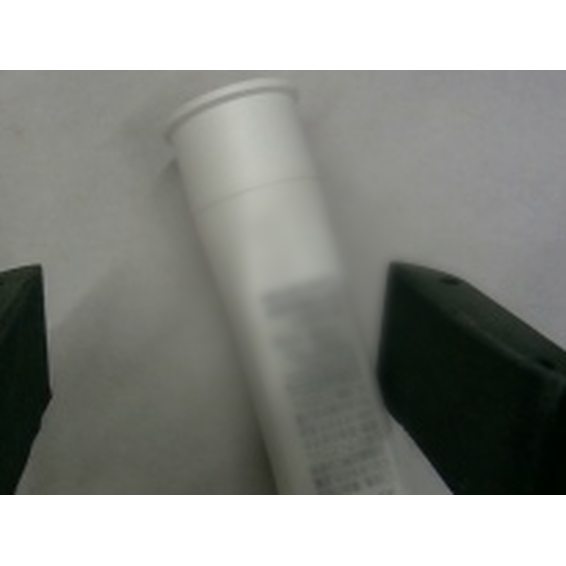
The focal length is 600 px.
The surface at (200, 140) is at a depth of 0.108m.
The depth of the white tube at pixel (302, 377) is 0.104m.
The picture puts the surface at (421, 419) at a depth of 0.100m.
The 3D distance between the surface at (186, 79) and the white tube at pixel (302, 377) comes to 0.072m.
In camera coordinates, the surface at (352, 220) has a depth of 0.135m.
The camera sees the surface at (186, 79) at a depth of 0.132m.
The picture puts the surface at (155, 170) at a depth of 0.128m.
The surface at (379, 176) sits 0.138m from the camera.
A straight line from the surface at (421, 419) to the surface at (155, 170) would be 0.072m long.
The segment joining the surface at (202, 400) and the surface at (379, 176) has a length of 0.062m.
